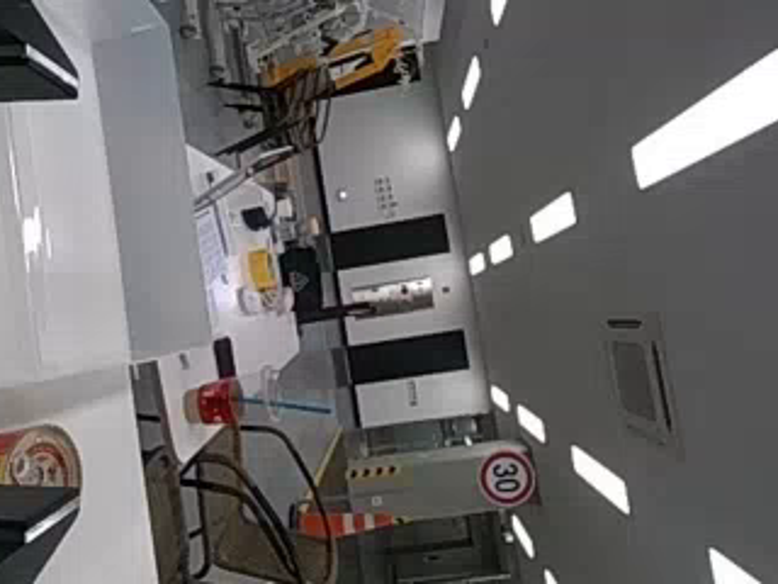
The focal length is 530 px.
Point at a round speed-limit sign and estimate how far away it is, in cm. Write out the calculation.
Location: (506, 470)
Edges: (508, 451), (508, 507)
Apparent size = 507 − 451 = 56 px
Physical size ≈ 43.5 cm
Distance = focal length × physical size / apparent size = 530 × 43.5 / 56 = 411.7 cm
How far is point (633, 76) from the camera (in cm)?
310.2
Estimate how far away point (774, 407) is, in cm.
237.9
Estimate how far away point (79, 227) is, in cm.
47.0
